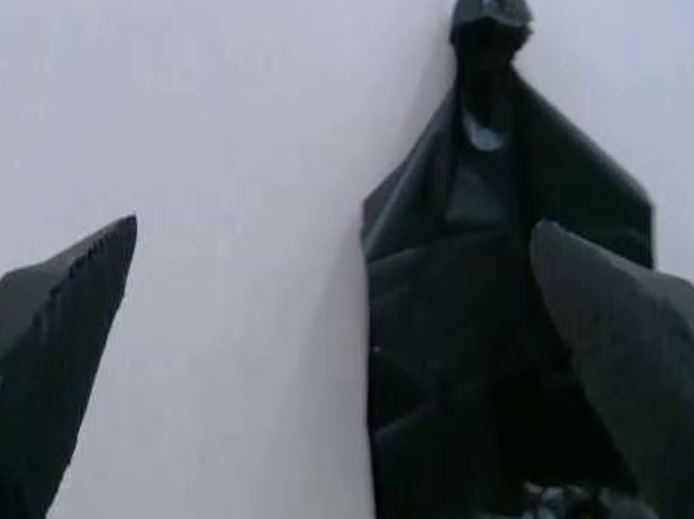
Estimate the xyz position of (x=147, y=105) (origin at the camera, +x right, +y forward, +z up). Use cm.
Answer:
(-19.8, 47.4, 11.5)

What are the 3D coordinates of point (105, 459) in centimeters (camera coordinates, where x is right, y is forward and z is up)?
(-25.2, 50.1, -15.7)

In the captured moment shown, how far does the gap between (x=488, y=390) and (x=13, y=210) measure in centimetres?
50.5

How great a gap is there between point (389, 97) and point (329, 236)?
0.12 meters

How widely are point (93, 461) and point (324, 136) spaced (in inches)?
13.75

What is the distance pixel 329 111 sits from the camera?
50.5cm

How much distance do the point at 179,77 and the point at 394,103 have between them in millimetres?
217

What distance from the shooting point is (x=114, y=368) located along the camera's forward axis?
0.49m

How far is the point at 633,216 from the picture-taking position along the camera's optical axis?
50.6cm

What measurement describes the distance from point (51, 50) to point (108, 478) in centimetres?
33.3

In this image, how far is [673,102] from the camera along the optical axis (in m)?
0.56

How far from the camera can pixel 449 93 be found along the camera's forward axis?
19.61 inches

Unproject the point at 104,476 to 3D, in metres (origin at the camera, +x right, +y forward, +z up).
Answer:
(-0.254, 0.503, -0.171)

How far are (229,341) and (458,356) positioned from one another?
0.23m

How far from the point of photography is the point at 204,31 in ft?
1.56

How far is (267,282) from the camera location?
512 millimetres

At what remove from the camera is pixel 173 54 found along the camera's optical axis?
18.63 inches

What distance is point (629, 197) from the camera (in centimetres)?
50.5
